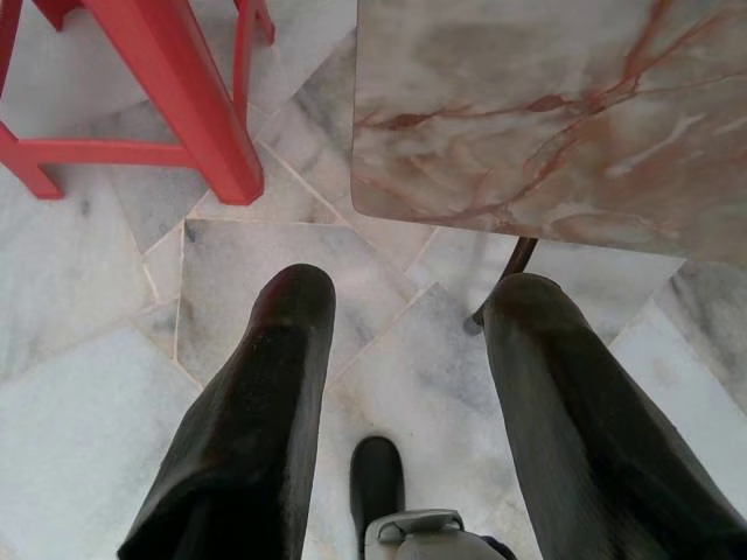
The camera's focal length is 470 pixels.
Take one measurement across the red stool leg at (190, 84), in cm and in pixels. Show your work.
True size ≈ 7.6 cm
Endpoints: (158, 107), (216, 67)
Apparent size = √((216 - 158)² + (107 - 67)²) = 70 px
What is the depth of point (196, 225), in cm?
70.4
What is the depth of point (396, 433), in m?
0.646
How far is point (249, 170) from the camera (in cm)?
66.1
